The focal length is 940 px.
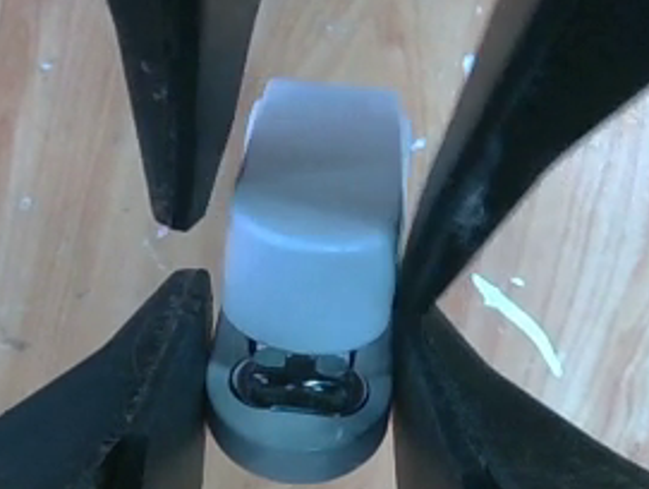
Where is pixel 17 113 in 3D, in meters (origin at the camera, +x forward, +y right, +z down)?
(0.264, -0.088, -0.037)

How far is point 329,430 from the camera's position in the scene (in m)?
0.126

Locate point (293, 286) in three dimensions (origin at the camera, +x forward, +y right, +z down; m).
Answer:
(0.111, -0.004, 0.005)

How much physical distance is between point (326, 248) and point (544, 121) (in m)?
0.031

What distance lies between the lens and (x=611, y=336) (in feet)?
0.826

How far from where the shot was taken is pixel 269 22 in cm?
26.2

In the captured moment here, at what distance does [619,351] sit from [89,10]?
0.175 metres

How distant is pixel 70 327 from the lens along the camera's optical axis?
0.260 meters

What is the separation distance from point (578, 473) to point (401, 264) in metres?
0.047

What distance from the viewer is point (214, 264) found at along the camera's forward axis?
0.848 feet

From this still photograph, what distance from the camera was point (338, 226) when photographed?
4.31 inches

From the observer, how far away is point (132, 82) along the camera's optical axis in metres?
0.100

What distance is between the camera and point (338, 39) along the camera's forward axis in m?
0.261

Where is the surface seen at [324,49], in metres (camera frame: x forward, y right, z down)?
(0.261, 0.000, -0.055)

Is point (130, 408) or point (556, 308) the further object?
point (556, 308)

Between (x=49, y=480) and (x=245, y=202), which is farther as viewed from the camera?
(x=245, y=202)

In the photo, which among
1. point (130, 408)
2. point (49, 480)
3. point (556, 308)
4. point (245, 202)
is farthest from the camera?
point (556, 308)

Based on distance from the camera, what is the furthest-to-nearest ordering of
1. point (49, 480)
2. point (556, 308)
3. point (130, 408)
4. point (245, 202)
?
point (556, 308) → point (245, 202) → point (130, 408) → point (49, 480)

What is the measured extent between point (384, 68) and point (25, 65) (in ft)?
0.338

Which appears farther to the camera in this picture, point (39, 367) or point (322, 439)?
point (39, 367)

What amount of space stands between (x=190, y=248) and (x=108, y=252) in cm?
2.3

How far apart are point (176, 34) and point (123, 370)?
3.7 centimetres

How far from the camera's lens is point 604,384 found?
0.251m
